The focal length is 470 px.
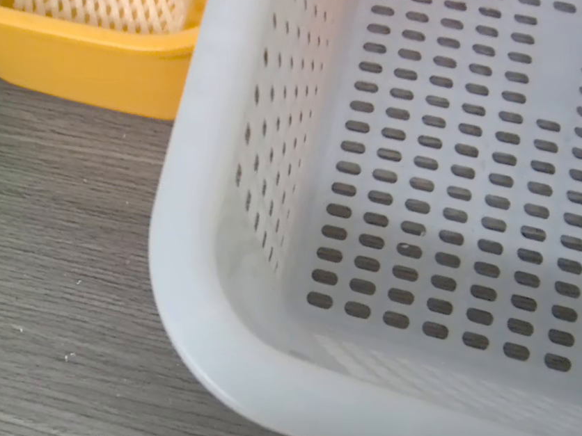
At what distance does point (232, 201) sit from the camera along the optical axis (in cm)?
11.1

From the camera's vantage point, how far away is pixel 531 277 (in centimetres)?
21.7

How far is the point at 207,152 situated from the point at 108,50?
87mm

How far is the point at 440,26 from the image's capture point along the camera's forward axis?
0.825 feet

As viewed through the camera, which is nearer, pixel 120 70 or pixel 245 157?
pixel 245 157

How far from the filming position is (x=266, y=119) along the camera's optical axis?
13.3 cm

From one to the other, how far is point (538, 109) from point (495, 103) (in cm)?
1.8

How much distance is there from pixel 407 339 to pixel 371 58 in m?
0.123

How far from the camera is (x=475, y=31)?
25.2cm

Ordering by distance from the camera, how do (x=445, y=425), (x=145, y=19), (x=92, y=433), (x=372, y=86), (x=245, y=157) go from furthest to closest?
(x=372, y=86), (x=145, y=19), (x=92, y=433), (x=245, y=157), (x=445, y=425)

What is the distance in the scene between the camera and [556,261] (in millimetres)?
218

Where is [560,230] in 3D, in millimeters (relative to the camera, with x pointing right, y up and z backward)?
(110, -8, -223)

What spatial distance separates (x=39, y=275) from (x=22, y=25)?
3.67 inches

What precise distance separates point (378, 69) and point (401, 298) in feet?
0.335

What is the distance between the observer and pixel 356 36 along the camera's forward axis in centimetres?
24.3

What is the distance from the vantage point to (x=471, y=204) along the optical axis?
8.81 inches

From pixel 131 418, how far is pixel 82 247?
0.075m

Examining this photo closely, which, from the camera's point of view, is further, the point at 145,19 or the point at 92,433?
the point at 145,19

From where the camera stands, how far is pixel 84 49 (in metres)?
0.170

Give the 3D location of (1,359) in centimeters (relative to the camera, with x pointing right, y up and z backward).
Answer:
(-12.5, -5.6, -17.8)

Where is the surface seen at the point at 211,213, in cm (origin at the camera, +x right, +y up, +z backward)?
(-1.8, 0.0, -10.2)

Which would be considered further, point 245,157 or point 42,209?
point 42,209

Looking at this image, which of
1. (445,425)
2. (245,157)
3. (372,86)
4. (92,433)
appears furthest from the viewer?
(372,86)
